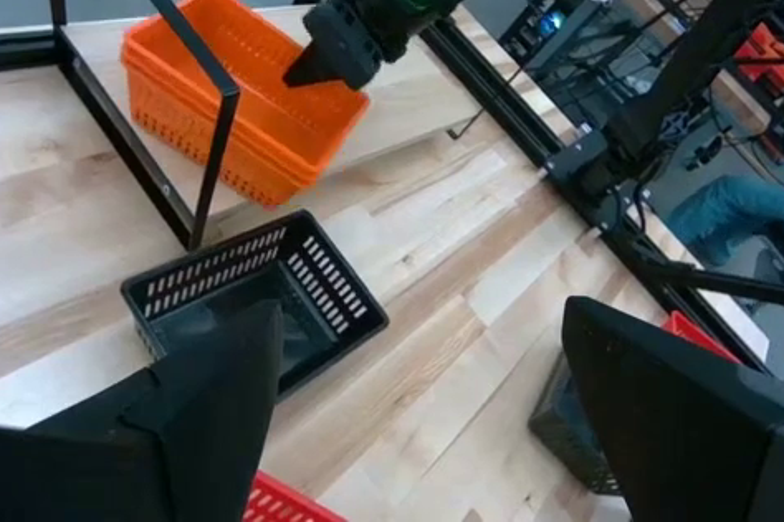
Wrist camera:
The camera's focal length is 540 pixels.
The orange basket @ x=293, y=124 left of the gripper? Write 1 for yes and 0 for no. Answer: 1
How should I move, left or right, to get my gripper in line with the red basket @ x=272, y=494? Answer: left
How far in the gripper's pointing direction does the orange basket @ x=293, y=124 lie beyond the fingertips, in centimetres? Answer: 35.8 cm
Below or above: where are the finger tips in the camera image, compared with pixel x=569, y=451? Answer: above
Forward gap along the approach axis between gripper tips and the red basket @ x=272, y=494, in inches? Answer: 5.4 in
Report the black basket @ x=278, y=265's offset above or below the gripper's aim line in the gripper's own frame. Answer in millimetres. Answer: down by 123 mm
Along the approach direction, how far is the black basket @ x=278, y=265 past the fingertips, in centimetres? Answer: 30.9 cm
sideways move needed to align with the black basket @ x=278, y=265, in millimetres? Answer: left by 90 mm
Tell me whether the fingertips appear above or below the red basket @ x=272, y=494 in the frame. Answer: above
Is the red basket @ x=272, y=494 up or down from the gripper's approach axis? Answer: down
